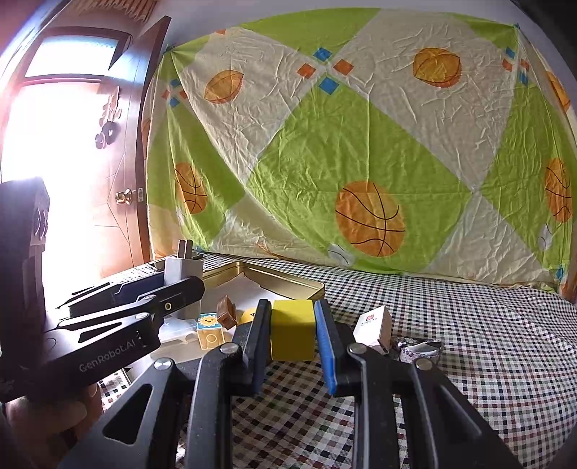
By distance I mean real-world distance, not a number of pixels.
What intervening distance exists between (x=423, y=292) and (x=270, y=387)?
13.44 inches

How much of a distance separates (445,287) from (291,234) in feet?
1.26

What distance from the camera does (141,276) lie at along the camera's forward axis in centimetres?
46.3

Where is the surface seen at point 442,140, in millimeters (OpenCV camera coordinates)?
(309, -222, 336)

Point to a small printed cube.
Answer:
[210,331]

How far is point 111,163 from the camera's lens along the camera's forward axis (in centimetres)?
73.1

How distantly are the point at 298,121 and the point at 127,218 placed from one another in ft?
2.56

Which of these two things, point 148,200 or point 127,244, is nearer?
point 148,200

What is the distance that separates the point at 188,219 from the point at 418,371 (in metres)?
0.69

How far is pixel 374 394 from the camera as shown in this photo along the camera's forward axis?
0.05 metres

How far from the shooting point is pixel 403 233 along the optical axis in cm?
41.8

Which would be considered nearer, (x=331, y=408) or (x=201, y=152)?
(x=331, y=408)

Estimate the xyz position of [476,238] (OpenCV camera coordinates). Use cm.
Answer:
(39.5, -2.2, 35.0)

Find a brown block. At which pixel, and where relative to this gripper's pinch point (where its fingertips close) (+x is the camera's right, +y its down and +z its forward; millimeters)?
(226, 307), offset (-81, 37, 132)

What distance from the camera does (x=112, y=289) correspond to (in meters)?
0.13

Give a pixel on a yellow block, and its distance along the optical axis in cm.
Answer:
[292,330], 10.6 cm

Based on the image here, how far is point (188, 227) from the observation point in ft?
2.12

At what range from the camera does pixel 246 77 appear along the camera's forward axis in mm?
453

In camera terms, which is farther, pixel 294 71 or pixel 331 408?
pixel 294 71

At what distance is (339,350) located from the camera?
77mm

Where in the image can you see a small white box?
[375, 325]
